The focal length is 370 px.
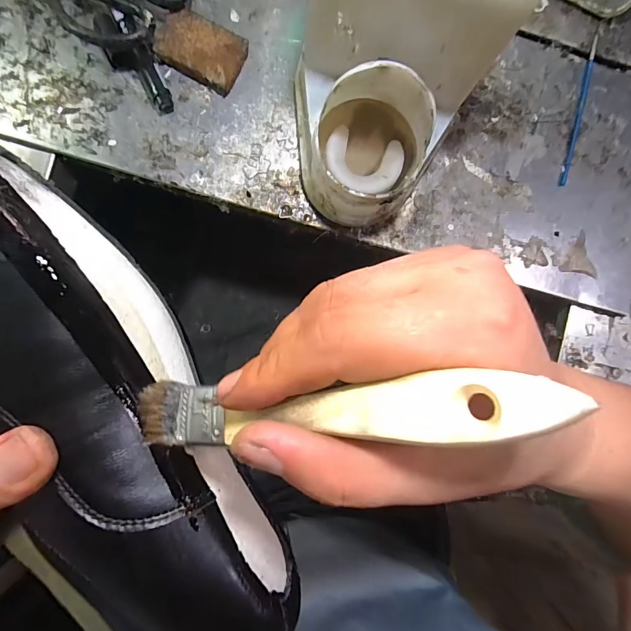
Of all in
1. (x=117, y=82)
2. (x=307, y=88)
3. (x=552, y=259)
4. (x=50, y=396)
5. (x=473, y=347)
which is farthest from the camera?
(x=552, y=259)

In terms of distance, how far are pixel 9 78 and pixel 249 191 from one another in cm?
22.1

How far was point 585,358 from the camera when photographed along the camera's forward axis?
0.375 meters

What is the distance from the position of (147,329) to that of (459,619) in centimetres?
28.6

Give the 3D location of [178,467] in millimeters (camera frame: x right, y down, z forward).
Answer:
(-57, 64, 155)

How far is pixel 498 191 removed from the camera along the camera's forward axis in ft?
1.171

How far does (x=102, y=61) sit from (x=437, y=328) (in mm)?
386

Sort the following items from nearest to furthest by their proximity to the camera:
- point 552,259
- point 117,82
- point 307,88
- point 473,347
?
point 473,347 < point 307,88 < point 117,82 < point 552,259

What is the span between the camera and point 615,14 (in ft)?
1.191

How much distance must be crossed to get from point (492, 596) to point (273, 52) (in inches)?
36.74

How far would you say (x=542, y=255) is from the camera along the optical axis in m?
0.362

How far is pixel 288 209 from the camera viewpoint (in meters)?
0.337

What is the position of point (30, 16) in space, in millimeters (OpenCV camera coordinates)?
(-245, -257, 318)

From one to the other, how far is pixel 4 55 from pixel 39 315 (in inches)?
12.66

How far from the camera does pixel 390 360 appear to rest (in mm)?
96

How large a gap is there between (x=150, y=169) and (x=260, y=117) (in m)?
0.108

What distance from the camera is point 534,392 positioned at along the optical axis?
8.4cm

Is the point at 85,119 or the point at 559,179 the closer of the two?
the point at 85,119

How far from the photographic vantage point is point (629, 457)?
0.145m

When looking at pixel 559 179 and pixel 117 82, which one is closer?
pixel 117 82

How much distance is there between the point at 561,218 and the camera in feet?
1.197

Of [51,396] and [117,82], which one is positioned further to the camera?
[117,82]

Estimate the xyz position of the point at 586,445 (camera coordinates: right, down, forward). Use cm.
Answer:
(10.0, 4.8, 13.7)
